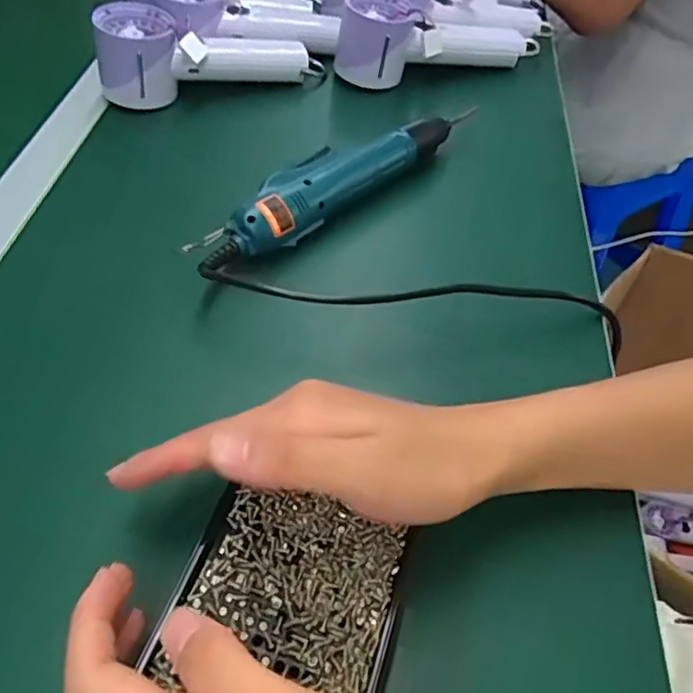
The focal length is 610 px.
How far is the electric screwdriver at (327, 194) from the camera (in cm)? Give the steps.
Opposite edges: (206, 273), (447, 118)
Actual size across the line of sight ~ 20.4 cm
Apparent size = sqrt((447 - 206)**2 + (273 - 118)**2) = 287 px
Distance from the camera = focal length * actual size / apparent size = 610 * 20.4 / 287 = 43.4 cm
